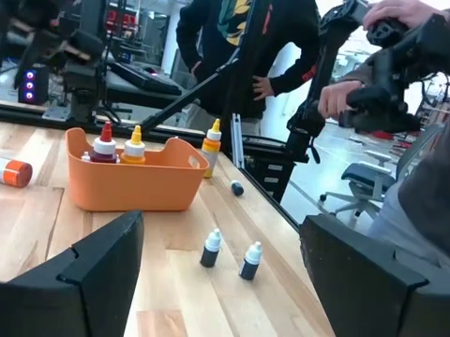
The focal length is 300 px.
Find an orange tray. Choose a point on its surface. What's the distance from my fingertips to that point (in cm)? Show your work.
Where the fingertips would meet: pixel (225, 224), depth ≈ 11.0 cm
Orange tray: pixel (154, 186), depth ≈ 44.1 cm
Forward = object depth - fingertip depth = 44.1 - 11.0 = 33.1 cm
Right of the fingertips ≈ -7.3 cm
Down from the fingertips ≈ 0.4 cm
Distance = √(forward² + right² + down²) = √(33.1² + (-7.3)² + 0.4²) = 33.9 cm
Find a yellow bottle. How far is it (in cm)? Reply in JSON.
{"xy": [210, 149], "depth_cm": 65.3}
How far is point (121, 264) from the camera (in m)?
0.080
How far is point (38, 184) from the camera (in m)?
0.468
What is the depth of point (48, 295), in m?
0.047
